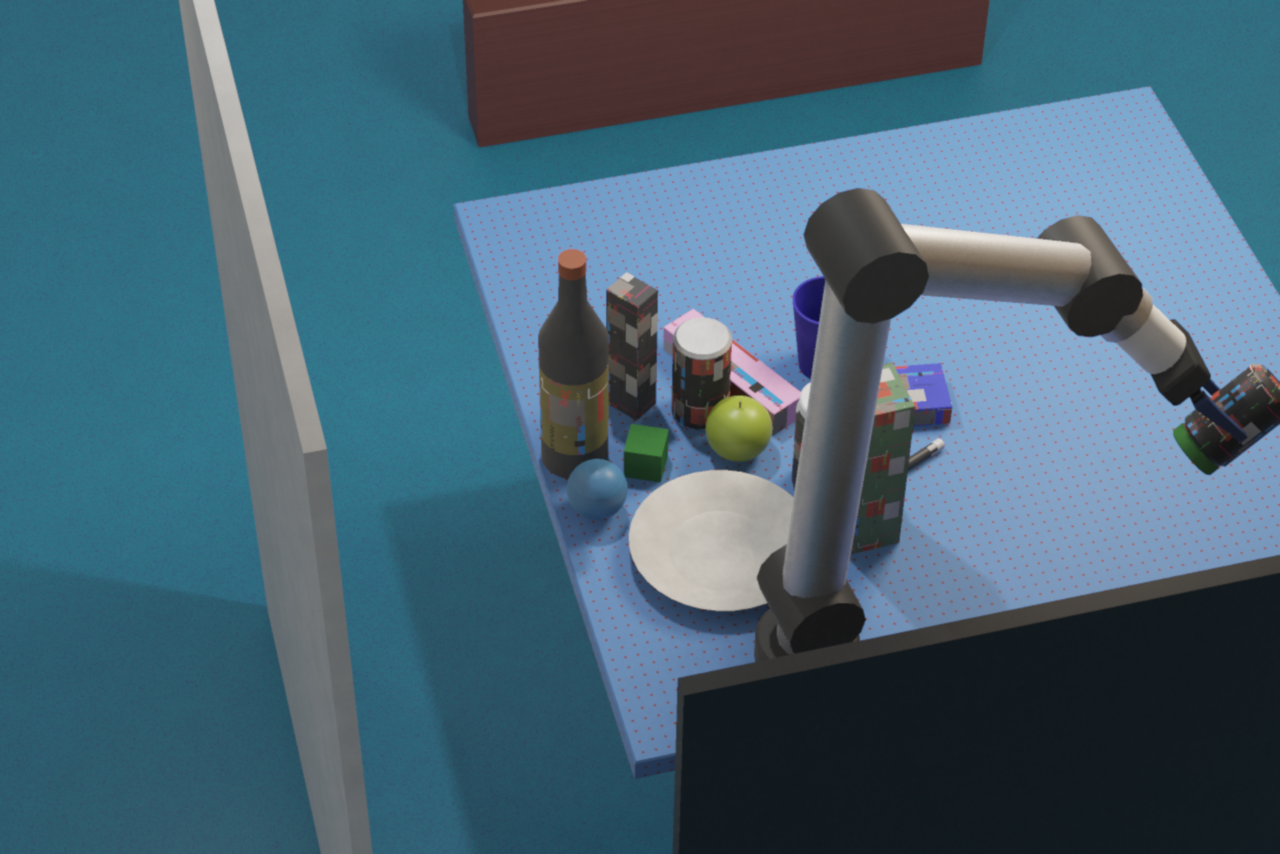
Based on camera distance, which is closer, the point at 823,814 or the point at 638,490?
the point at 823,814

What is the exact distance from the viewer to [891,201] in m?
3.319

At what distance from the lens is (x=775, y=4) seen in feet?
14.482

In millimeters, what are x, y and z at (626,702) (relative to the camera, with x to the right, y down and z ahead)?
(-14, 286, 2780)

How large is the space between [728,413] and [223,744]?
1.026m

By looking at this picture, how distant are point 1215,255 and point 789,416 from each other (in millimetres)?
604

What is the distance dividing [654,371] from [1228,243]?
2.488ft

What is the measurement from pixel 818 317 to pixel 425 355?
1.159m

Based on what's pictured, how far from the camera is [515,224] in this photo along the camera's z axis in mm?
3285

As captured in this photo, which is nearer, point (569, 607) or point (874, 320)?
point (874, 320)

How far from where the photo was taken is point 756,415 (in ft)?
9.764

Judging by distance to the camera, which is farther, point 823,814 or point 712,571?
point 712,571

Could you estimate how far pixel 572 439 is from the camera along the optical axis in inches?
116.03

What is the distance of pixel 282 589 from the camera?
3.175 meters

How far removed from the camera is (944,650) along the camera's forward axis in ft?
7.835

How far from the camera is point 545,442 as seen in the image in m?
2.976

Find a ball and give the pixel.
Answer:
(597, 489)

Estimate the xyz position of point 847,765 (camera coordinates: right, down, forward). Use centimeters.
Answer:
(19.2, 31.3, 247.8)

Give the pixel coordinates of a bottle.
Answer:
(573, 374)
